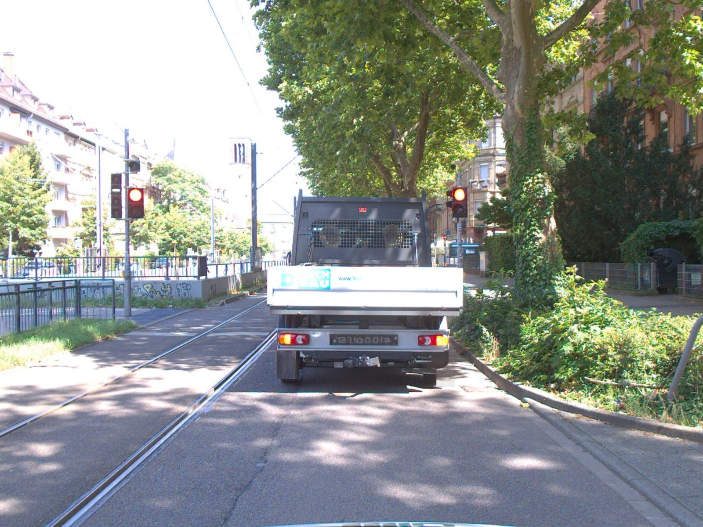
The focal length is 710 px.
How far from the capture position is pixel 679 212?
28336 mm

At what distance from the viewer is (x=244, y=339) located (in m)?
13.1

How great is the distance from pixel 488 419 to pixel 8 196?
47083 millimetres

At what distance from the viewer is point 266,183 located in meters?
36.8

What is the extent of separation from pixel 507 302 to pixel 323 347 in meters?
5.09

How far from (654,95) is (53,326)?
40.2 feet

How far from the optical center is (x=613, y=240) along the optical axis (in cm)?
2668

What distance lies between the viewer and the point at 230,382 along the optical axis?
8.88 metres

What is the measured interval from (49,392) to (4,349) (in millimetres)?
2803

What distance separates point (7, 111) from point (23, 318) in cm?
6176

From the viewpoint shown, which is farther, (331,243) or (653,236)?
(653,236)

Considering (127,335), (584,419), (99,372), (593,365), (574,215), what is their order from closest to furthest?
(584,419)
(593,365)
(99,372)
(127,335)
(574,215)

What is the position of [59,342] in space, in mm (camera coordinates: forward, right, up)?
(11306, -4623, -1190)

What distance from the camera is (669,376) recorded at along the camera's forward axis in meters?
6.98

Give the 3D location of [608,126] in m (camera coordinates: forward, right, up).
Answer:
(27.55, 10.04, 5.10)

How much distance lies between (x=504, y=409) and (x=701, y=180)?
2316 centimetres

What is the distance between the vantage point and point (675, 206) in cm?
2654

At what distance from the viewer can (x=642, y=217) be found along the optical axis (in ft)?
92.0

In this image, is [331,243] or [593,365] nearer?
[593,365]

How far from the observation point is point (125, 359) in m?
10.7

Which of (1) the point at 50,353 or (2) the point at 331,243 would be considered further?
(1) the point at 50,353

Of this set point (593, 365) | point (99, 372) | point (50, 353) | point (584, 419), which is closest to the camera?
point (584, 419)

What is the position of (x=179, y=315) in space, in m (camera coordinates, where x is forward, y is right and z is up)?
(18.56, -4.47, -1.29)
